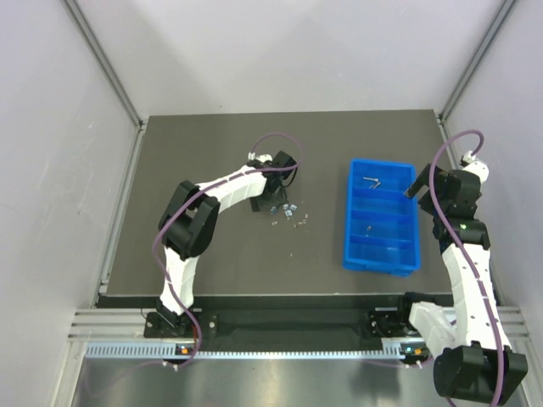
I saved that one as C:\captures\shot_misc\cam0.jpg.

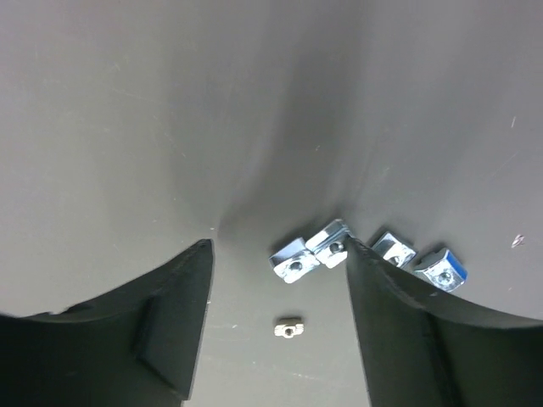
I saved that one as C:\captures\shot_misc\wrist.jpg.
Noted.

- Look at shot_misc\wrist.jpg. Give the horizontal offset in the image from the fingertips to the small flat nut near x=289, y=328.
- 6 mm to the right
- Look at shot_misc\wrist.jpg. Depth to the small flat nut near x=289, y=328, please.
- 175 mm
